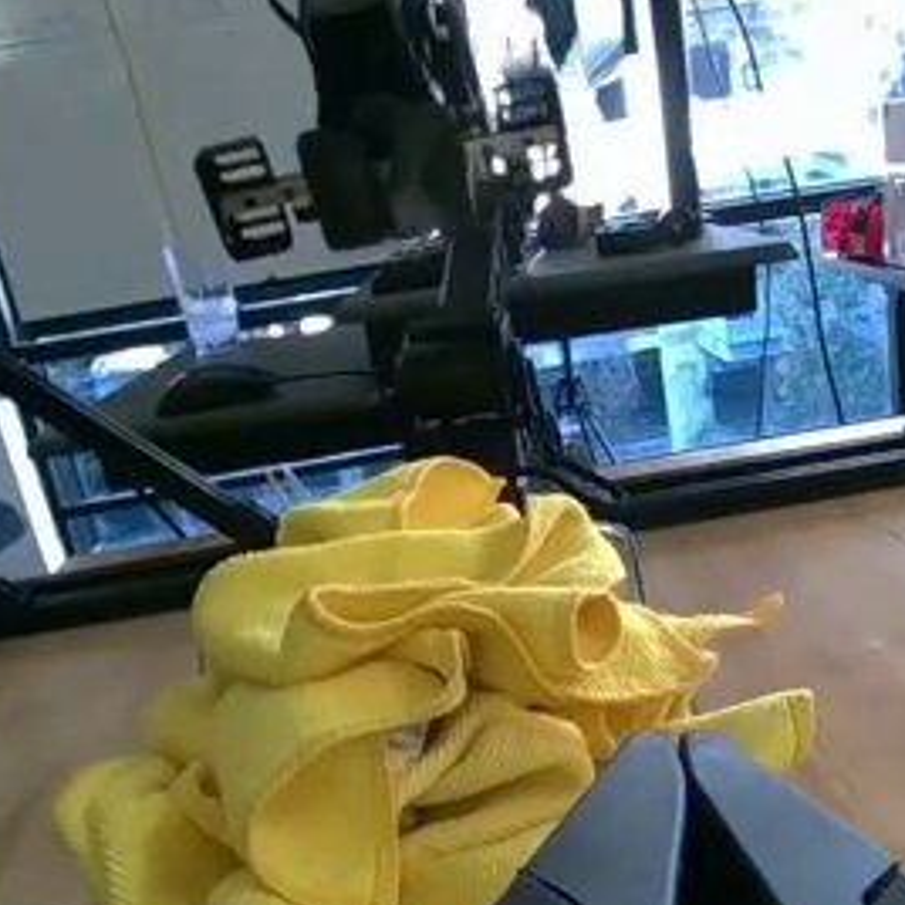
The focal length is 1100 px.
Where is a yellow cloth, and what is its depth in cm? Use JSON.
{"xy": [410, 707], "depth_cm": 26.9}
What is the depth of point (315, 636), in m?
0.273
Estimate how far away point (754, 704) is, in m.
0.269
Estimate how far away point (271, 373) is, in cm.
118.0
